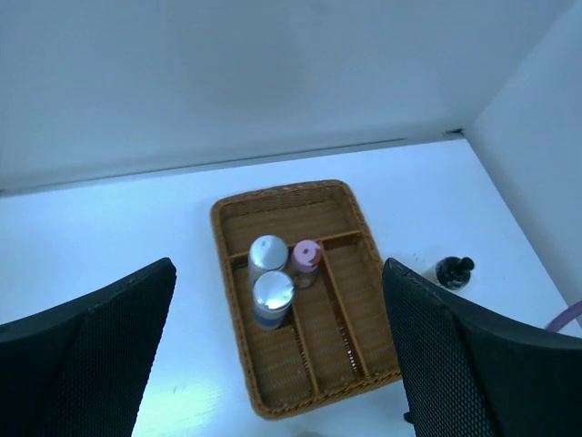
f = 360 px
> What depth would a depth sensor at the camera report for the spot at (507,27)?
~688 millimeters.
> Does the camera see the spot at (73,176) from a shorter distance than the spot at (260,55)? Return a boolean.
False
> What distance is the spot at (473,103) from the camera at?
~890 millimeters.
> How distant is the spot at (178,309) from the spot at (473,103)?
~840 millimeters.
